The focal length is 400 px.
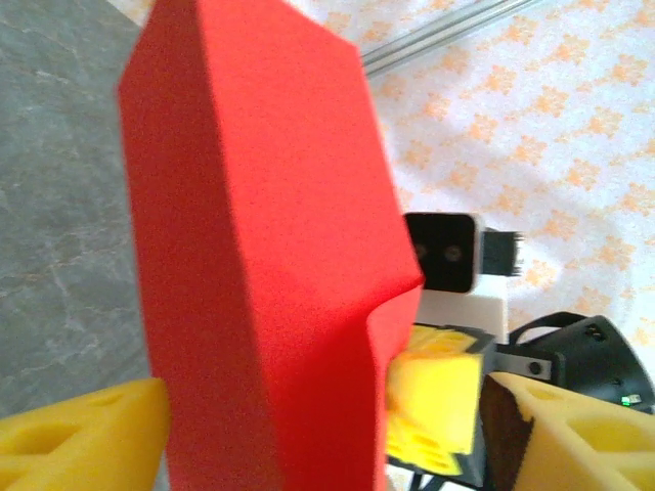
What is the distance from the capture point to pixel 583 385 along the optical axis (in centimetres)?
22.9

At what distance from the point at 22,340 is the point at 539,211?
2.410ft

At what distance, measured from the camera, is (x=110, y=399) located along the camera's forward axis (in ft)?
0.259

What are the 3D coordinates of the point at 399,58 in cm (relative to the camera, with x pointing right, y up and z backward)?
(14.7, 35.8, -76.5)

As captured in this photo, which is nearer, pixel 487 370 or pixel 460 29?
pixel 487 370

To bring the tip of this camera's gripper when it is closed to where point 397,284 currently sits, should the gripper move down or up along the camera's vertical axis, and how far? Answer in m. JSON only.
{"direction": "up", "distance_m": 0.021}

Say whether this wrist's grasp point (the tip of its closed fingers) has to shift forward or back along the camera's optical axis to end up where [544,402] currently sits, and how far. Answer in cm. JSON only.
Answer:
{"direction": "back", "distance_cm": 1.9}

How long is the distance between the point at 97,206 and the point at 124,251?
0.043 m

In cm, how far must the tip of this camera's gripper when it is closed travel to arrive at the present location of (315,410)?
0.9

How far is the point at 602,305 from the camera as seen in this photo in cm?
66.2

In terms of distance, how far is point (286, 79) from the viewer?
12.2cm

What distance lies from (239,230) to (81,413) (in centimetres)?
4.8

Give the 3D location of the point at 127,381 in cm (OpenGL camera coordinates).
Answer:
(-14.9, -10.3, -30.5)

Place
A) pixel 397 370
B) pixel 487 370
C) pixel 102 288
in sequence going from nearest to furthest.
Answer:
1. pixel 397 370
2. pixel 487 370
3. pixel 102 288

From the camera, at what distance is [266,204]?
0.104 metres

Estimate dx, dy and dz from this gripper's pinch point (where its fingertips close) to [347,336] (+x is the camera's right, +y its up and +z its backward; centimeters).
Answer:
(0.6, 0.9, -2.1)

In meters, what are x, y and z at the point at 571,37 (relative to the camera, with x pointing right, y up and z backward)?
(0.436, 0.366, -0.698)

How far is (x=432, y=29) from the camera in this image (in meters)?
0.736

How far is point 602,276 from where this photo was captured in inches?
26.17

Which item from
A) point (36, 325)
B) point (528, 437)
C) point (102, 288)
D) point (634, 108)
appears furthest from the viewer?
point (634, 108)

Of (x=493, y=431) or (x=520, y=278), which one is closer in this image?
(x=493, y=431)

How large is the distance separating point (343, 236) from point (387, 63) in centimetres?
74.1

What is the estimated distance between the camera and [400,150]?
77.4 cm

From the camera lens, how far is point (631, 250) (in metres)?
0.654

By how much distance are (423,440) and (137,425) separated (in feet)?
0.316

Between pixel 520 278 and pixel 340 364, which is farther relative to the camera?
pixel 520 278
